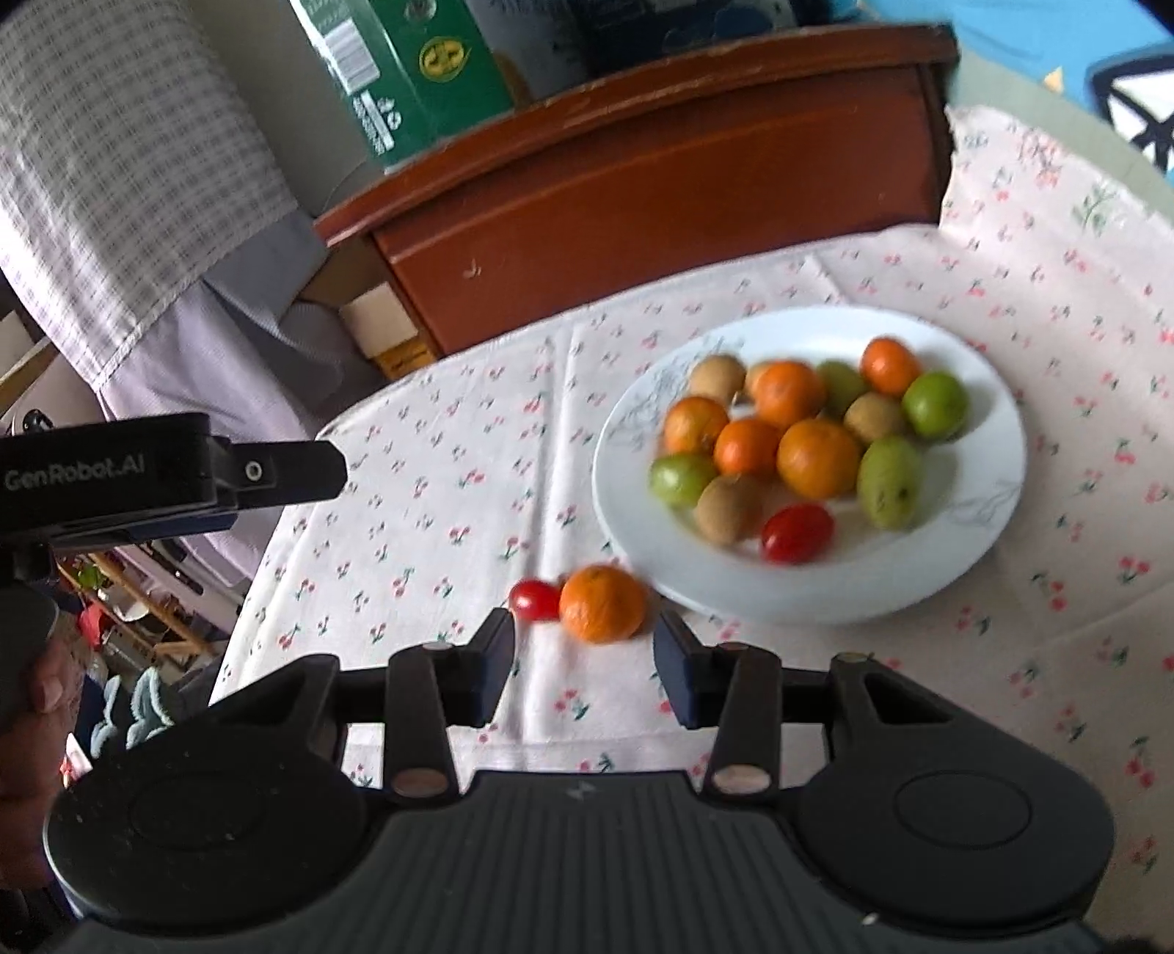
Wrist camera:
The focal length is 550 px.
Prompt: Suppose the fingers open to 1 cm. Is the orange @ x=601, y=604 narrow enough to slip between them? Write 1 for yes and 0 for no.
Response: 0

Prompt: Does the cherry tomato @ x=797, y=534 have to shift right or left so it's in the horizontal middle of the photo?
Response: left

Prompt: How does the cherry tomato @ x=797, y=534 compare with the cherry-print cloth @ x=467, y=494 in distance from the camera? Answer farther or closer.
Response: closer

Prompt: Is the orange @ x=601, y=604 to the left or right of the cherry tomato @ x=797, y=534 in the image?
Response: left

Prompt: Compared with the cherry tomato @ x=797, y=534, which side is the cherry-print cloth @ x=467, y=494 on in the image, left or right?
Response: left

